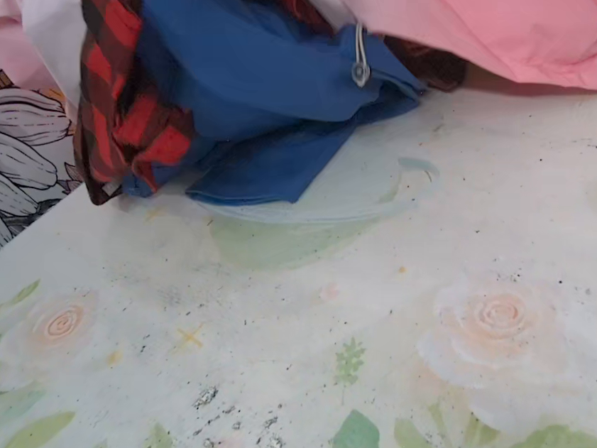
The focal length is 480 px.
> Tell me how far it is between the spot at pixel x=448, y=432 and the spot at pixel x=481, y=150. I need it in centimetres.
26.1 centimetres
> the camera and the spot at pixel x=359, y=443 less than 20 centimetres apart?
no
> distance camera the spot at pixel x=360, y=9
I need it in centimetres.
41.0 centimetres
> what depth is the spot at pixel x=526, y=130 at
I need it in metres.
0.435 metres
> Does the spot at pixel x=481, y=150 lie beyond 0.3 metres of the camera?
yes
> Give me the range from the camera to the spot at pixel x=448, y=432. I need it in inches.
10.9 inches
